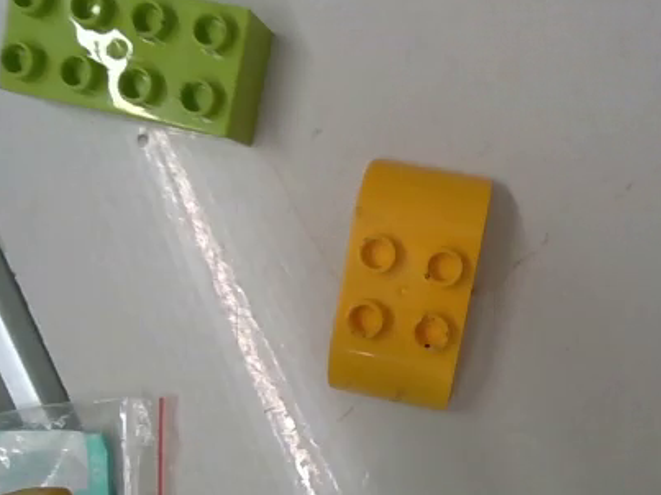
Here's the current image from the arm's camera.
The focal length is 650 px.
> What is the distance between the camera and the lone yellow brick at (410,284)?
0.156 metres
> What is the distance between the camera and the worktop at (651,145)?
0.160 metres
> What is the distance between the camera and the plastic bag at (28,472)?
0.194 metres
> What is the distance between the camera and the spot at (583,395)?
0.166 metres
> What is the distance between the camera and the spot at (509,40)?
0.167 metres
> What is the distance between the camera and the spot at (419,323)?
0.154 metres
